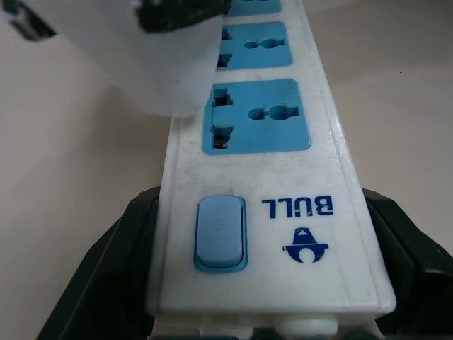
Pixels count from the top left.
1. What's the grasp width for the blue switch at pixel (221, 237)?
0.5 in.
